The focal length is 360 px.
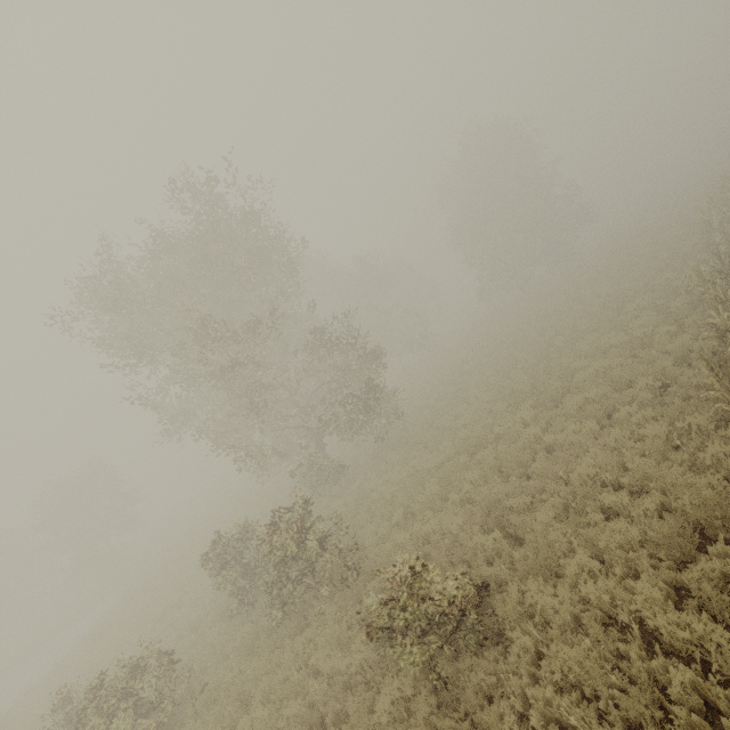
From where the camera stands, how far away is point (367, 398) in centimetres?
1888

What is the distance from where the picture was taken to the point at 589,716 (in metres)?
4.86

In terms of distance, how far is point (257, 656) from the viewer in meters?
10.1

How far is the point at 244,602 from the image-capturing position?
472 inches

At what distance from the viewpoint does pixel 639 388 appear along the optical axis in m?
10.2

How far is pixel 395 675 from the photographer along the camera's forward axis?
6676 millimetres

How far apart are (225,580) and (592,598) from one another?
11.1 m

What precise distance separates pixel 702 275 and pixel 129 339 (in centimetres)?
2358

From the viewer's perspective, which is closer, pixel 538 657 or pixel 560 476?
pixel 538 657

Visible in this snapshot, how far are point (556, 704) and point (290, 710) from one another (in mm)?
5248

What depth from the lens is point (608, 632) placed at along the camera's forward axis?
18.1 ft

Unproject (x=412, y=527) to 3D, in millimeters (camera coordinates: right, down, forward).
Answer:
(1441, 4947, 11109)

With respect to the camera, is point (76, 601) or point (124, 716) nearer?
point (124, 716)

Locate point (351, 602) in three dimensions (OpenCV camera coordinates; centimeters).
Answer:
(-34, 619, 951)

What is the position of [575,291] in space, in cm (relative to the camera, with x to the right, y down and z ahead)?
(1454, -508, 2522)

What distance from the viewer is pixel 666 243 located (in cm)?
2212

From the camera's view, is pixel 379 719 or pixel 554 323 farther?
pixel 554 323

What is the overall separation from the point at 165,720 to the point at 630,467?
12.5m

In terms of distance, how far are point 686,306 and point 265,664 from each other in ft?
58.3

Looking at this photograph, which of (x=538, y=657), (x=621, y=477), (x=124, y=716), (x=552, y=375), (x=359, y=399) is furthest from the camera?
(x=359, y=399)

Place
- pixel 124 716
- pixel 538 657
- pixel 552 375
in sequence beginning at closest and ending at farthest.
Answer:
pixel 538 657
pixel 124 716
pixel 552 375
